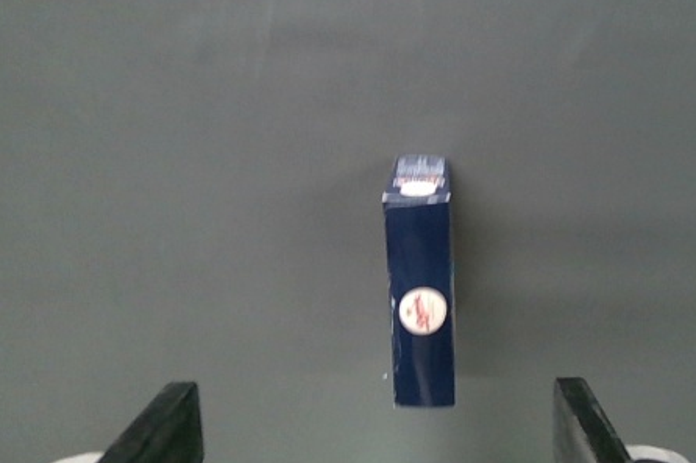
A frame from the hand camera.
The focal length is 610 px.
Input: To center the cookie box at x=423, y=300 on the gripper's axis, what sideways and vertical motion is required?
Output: Right: 0.018 m / down: 0.063 m.
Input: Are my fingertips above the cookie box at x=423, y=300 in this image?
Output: No.
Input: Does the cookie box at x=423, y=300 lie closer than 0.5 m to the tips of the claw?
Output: Yes.
